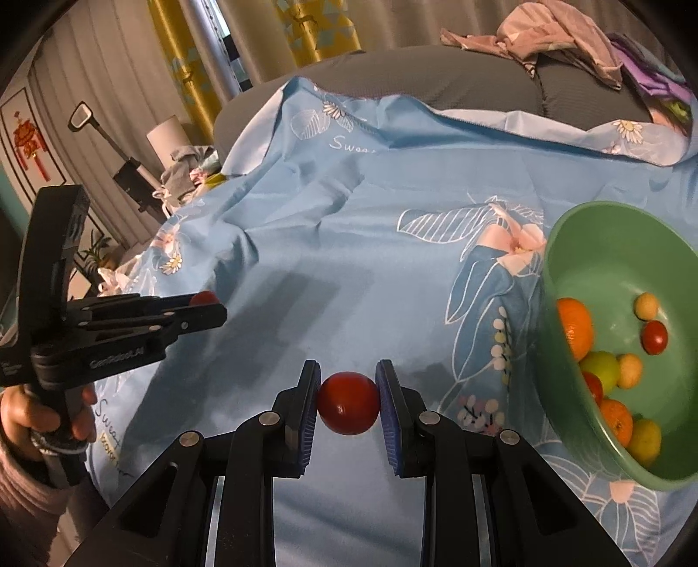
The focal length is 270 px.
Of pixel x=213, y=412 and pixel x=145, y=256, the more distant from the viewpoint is pixel x=145, y=256.
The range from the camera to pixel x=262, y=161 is 54cm.
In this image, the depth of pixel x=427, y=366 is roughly 18cm.
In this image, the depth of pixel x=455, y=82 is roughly 33cm.
